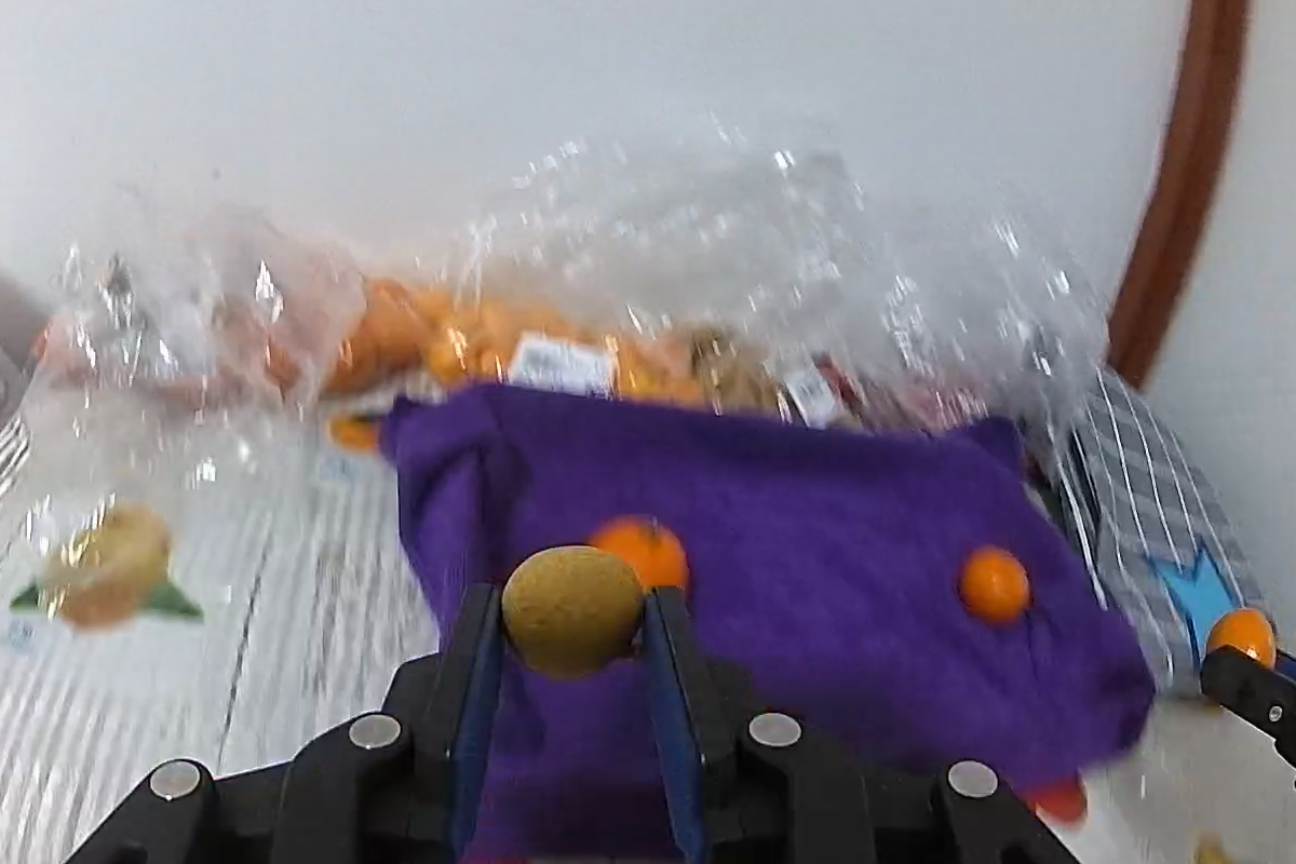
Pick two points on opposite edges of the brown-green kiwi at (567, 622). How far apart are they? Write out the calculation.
Actual size ≈ 2.5 cm
Edges: (551, 677), (589, 547)
Size in pixels = √((589 − 551)² + (677 − 547)²) = 135 px
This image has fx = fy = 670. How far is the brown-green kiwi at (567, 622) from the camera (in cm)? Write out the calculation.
Distance = focal length × actual size / size in pixels = 670 × 2.5 / 135 = 12.4 cm
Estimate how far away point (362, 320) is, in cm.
37.7
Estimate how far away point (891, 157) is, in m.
0.45
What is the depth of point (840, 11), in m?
0.38
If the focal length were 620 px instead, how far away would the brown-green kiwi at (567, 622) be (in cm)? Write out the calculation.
Distance = focal length × actual size / size in pixels = 620 × 2.5 / 135 = 11.5 cm
